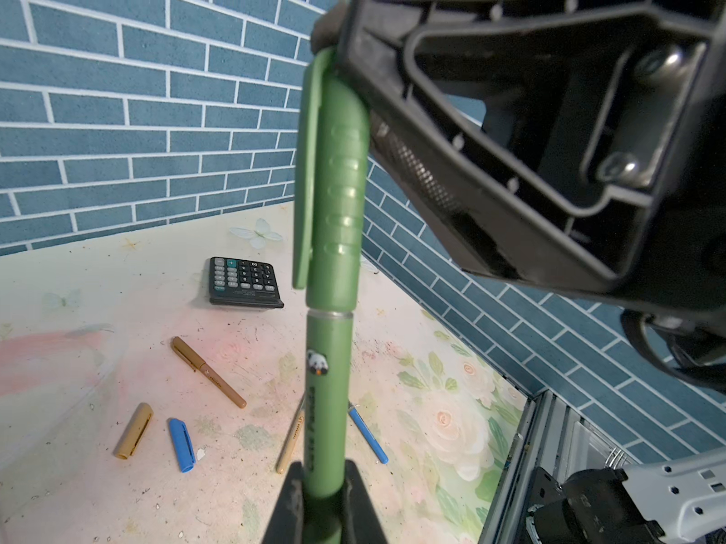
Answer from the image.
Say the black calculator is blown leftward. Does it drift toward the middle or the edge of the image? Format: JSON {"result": "the edge"}
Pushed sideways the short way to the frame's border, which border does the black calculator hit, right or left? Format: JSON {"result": "left"}
